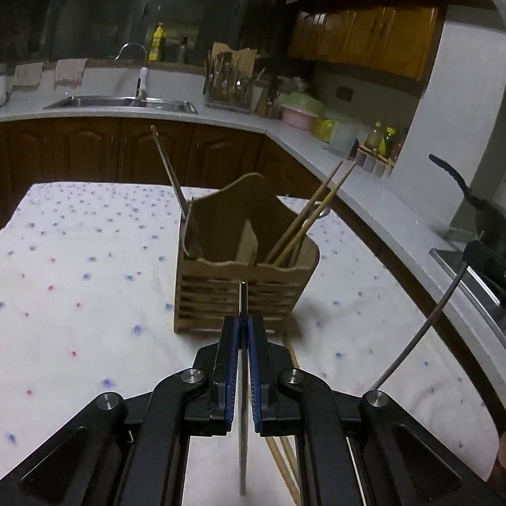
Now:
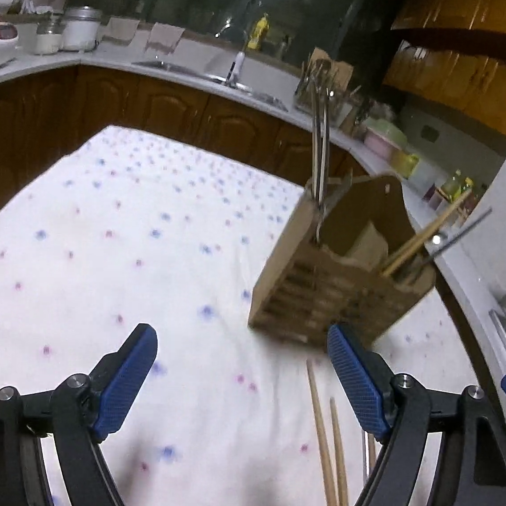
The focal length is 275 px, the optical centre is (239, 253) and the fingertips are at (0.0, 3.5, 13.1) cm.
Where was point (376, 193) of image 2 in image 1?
[247, 194]
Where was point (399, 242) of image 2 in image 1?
[283, 229]
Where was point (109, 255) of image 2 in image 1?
[54, 306]
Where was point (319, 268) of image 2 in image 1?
[204, 276]
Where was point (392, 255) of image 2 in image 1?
[278, 241]
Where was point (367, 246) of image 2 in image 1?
[245, 243]
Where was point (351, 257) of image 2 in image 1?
[233, 257]
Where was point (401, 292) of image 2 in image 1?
[287, 272]
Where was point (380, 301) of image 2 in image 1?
[273, 285]
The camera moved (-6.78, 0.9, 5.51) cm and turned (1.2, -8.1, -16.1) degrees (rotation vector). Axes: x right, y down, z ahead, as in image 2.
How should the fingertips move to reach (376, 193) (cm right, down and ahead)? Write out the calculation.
In image 1: (247, 194)
Lens distortion: too large to triangulate
Depth ~ 23.5 cm
Right of the camera ~ 13.1 cm
Down from the camera ~ -5.8 cm
Offset = (right, down, depth) - fingertips = (13.1, -5.8, 23.5) - (0.0, 3.5, 13.1) = (13.1, -9.3, 10.4) cm
Between the fingers? no
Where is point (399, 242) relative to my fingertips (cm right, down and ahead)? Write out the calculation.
In image 1: (283, 229)
Lens distortion: too large to triangulate
Depth ~ 25.8 cm
Right of the camera ~ 17.1 cm
Down from the camera ~ -1.2 cm
Offset = (right, down, depth) - fingertips = (17.1, -1.2, 25.8) - (0.0, 3.5, 13.1) = (17.1, -4.7, 12.7) cm
Between the fingers? no
